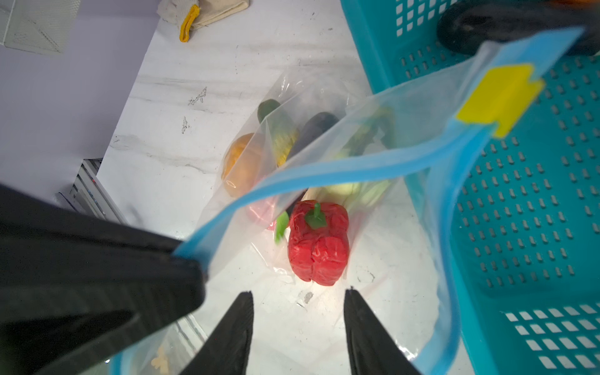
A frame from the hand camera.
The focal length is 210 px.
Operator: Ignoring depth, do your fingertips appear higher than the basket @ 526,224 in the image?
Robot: no
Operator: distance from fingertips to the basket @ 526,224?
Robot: 0.254 m
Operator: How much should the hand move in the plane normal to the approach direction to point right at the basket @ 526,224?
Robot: right 0.228 m; down 0.041 m
